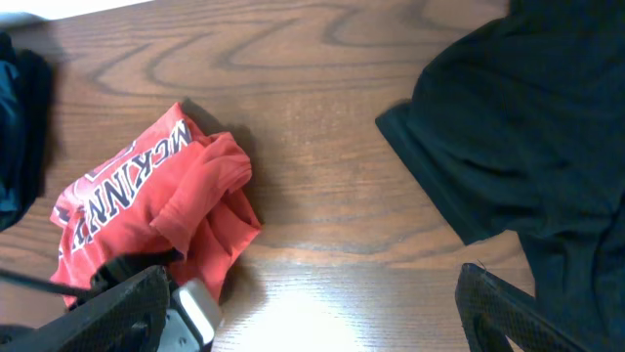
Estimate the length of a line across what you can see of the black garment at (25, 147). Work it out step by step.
Physical size ≈ 21.8 cm
Opposite edges: (25, 51), (25, 211)
Size in the image = 211 - 51 = 160 px
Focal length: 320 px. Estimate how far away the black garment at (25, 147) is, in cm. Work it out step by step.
Depth = focal length × physical size / size in the image = 320 × 21.8 / 160 = 43.6 cm
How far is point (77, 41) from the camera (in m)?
0.45
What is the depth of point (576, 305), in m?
0.27
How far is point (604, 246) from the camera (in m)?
0.26
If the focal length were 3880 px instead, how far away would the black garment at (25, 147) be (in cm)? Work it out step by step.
Depth = focal length × physical size / size in the image = 3880 × 21.8 / 160 = 528.6 cm
